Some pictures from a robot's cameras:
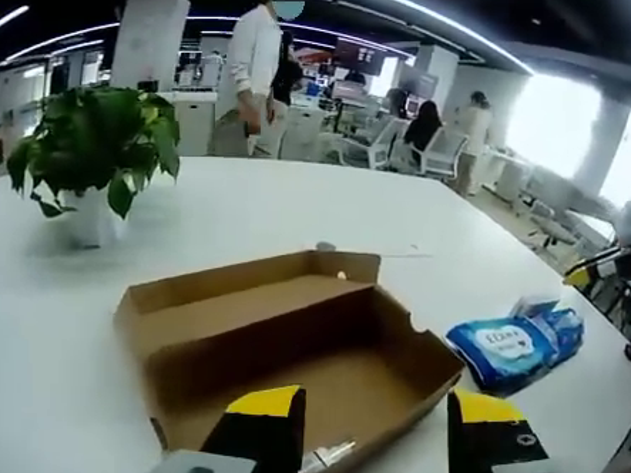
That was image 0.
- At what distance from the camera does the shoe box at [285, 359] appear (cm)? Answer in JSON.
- {"result_cm": 34}
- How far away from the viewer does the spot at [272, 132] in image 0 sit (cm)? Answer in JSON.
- {"result_cm": 269}
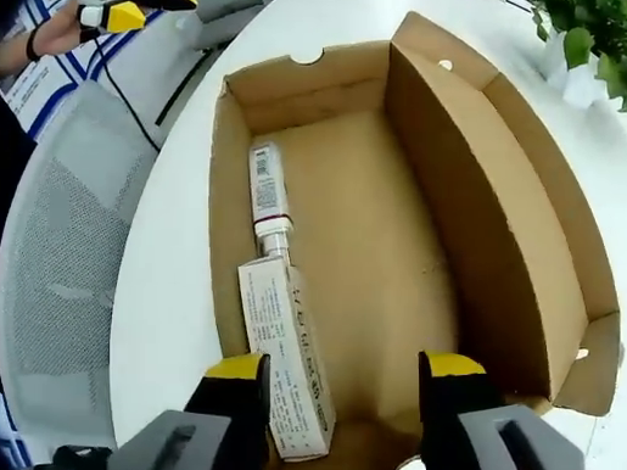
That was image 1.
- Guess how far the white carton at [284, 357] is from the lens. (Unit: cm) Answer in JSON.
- {"result_cm": 12}
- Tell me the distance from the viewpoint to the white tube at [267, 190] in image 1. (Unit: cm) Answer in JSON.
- {"result_cm": 20}
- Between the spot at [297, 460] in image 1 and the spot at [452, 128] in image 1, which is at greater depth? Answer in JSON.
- {"result": "spot at [452, 128] in image 1"}
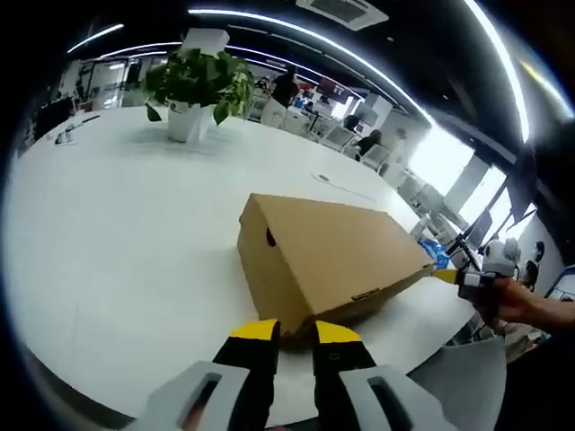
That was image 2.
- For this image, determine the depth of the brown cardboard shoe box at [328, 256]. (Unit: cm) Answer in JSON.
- {"result_cm": 17}
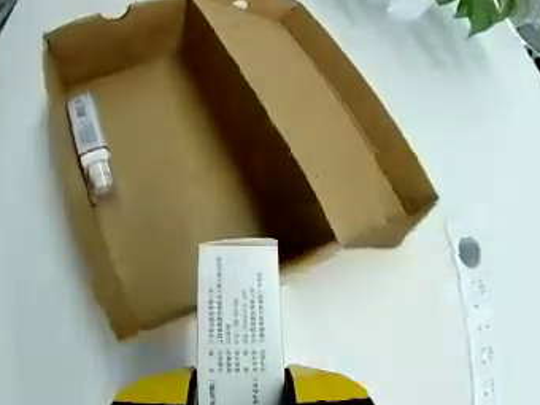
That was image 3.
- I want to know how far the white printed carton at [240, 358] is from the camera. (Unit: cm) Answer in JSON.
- {"result_cm": 10}
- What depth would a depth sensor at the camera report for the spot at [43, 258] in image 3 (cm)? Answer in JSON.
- {"result_cm": 25}
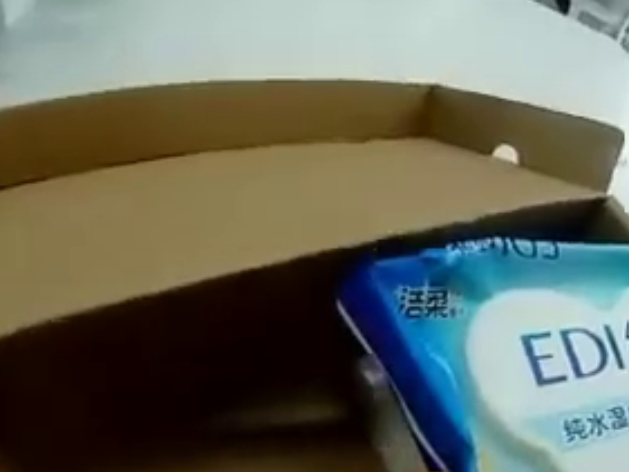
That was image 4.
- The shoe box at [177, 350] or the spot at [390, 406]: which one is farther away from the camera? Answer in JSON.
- {"result": "spot at [390, 406]"}
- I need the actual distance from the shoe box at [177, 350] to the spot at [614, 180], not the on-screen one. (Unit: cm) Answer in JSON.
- {"result_cm": 45}
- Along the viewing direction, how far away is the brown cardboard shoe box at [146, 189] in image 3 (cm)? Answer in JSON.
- {"result_cm": 29}
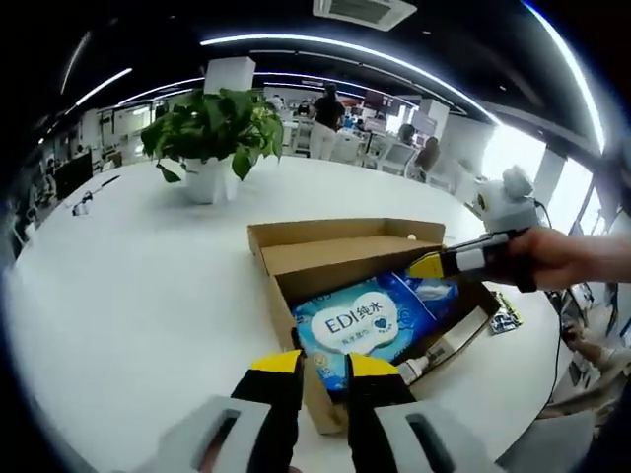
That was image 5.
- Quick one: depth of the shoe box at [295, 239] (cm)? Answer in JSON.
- {"result_cm": 36}
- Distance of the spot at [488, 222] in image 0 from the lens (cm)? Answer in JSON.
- {"result_cm": 91}
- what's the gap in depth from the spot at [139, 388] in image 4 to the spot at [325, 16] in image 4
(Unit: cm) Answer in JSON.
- {"result_cm": 33}
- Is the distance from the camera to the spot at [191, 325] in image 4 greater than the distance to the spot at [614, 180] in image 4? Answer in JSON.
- {"result": false}
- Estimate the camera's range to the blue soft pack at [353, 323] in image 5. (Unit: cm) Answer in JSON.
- {"result_cm": 23}
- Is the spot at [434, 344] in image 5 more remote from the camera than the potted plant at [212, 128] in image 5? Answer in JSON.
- {"result": false}
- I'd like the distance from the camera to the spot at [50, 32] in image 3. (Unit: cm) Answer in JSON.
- {"result_cm": 24}
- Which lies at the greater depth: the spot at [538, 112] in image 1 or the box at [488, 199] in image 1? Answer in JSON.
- {"result": "spot at [538, 112] in image 1"}
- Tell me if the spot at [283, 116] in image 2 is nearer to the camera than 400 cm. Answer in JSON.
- {"result": true}
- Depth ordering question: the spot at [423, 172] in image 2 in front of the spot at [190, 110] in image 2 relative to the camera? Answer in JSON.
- {"result": false}
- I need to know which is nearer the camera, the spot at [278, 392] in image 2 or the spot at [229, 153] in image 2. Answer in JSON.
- {"result": "spot at [278, 392] in image 2"}
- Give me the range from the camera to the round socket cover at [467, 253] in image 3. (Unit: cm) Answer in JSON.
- {"result_cm": 35}
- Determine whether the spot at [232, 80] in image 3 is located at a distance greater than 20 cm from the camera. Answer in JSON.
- {"result": true}
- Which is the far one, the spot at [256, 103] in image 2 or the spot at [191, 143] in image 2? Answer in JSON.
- {"result": "spot at [256, 103] in image 2"}
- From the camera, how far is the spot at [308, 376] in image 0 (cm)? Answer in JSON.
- {"result_cm": 33}
